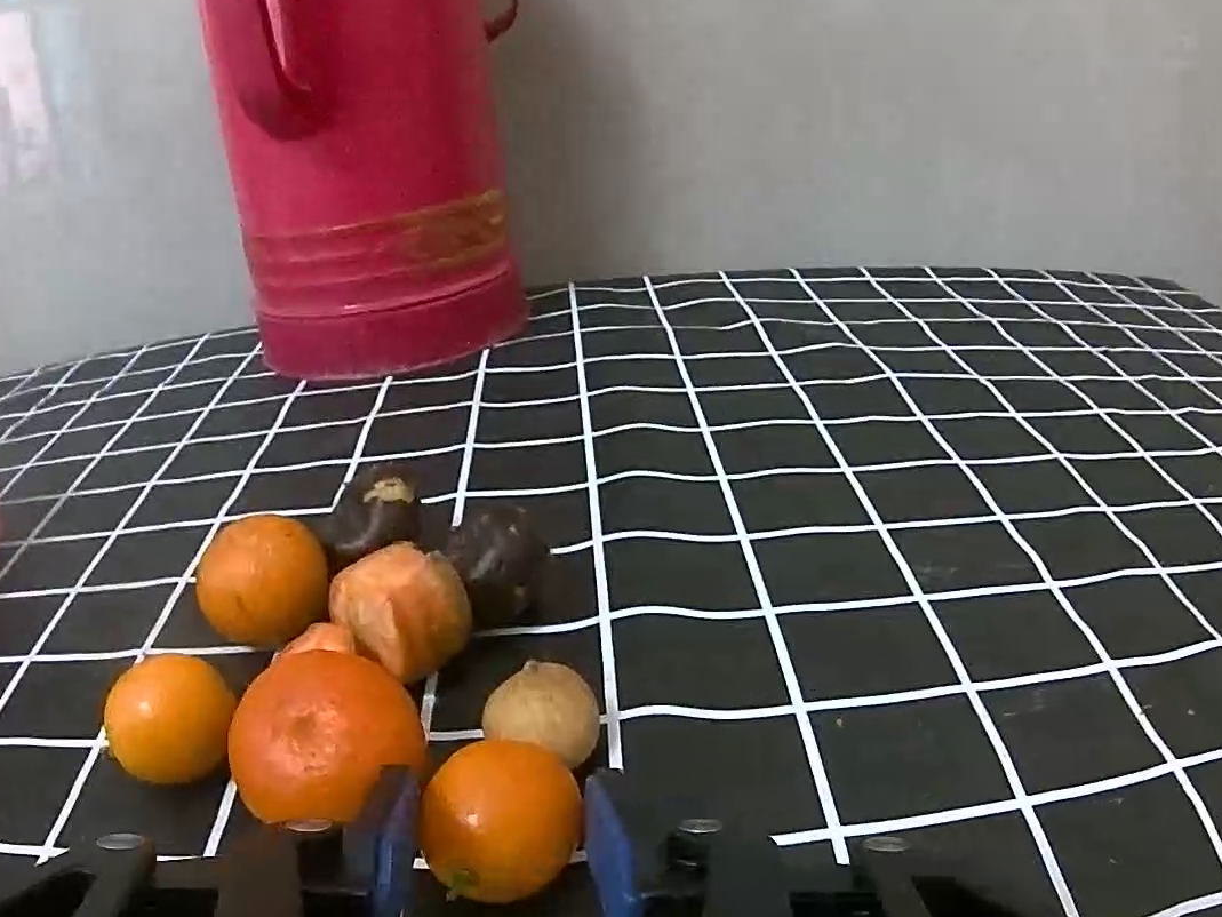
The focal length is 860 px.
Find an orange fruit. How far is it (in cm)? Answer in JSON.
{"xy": [500, 812], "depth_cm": 14.9}
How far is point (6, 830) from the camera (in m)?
0.18
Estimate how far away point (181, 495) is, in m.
0.32
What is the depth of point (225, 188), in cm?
47.6
